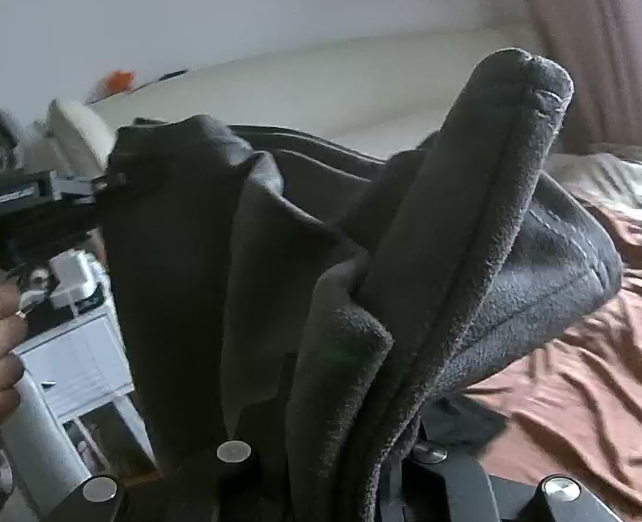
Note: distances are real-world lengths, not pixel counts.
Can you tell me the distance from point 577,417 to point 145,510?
0.485 metres

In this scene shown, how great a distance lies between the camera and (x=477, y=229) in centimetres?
7.5

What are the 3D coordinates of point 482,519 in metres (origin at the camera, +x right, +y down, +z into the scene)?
(0.026, 0.043, 0.063)

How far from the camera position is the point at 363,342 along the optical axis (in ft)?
0.251

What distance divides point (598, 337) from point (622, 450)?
0.613ft

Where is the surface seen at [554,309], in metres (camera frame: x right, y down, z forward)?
(0.061, 0.013, 0.108)

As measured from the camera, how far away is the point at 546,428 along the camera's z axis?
42.5cm

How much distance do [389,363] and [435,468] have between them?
23mm

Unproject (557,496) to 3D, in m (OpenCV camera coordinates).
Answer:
(0.042, 0.042, 0.065)

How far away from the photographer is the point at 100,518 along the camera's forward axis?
62 millimetres

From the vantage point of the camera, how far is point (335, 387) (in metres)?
0.078

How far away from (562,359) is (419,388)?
521mm

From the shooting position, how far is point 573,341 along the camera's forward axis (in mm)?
519

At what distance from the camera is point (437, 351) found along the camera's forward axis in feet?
0.253

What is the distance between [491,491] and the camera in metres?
0.070

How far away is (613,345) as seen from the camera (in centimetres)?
48.2
